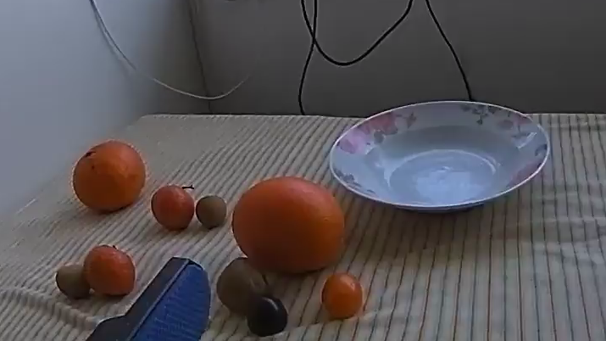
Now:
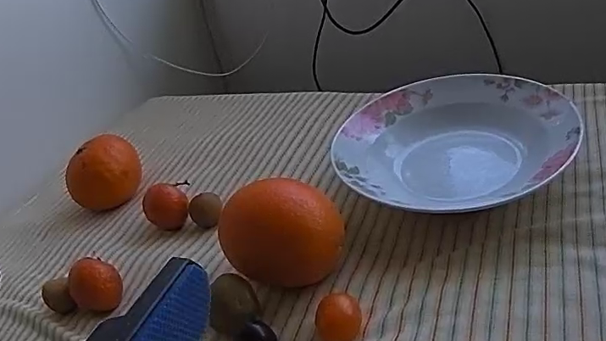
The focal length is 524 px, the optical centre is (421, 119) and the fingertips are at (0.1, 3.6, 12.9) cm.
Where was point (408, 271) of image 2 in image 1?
[400, 260]
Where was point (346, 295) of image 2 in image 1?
[348, 276]
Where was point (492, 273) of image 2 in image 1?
[472, 262]
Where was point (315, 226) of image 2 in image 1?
[322, 217]
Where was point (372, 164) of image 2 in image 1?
[365, 173]
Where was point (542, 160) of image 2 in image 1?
[514, 171]
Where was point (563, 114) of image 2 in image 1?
[532, 134]
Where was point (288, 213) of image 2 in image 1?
[298, 205]
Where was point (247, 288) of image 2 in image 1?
[258, 272]
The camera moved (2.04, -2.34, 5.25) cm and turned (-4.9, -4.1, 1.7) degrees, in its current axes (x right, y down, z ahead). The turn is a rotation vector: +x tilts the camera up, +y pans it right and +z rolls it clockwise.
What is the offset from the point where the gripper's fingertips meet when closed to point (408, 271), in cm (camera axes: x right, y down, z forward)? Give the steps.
Same point in image 1: (400, 260)
Lens distortion: small
With the camera's turn undone = (400, 260) rotated by (4.9, 4.1, -1.7) degrees = (441, 213)
Disparity in y = 213 - 271 = -58 px
Pixels from centre = 213 - 119 = 94 px
Depth = (focal length · move down - pixels from centre · move ahead) / disparity = (524 · (-2.34) - 94 · 5.25) / (-58) = (-1226.16 - 493.5) / (-58) = -1719.66 / (-58) = 29.6 cm
Right of the camera ≈ -0.7 cm
Down from the camera ≈ 8.9 cm
From the fingertips = (right, down, depth) - fingertips = (-0.7, 8.9, 29.6) - (0.1, 3.6, 12.9) = (-0.8, 5.3, 16.7) cm
Between the fingers? no
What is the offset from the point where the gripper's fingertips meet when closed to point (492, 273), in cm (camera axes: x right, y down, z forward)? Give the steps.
Same point in image 1: (472, 262)
Lens distortion: small
With the camera's turn undone = (472, 262) rotated by (4.9, 4.1, -1.7) degrees = (512, 214)
Disparity in y = 214 - 273 = -59 px
Pixels from centre = 214 - 119 = 95 px
Depth = (focal length · move down - pixels from centre · move ahead) / disparity = (524 · (-2.34) - 95 · 5.25) / (-59) = (-1226.16 - 498.75) / (-59) = -1724.91 / (-59) = 29.2 cm
Right of the camera ≈ 4.2 cm
Down from the camera ≈ 8.9 cm
From the fingertips = (right, down, depth) - fingertips = (4.2, 8.9, 29.2) - (0.1, 3.6, 12.9) = (4.1, 5.3, 16.3) cm
Between the fingers? no
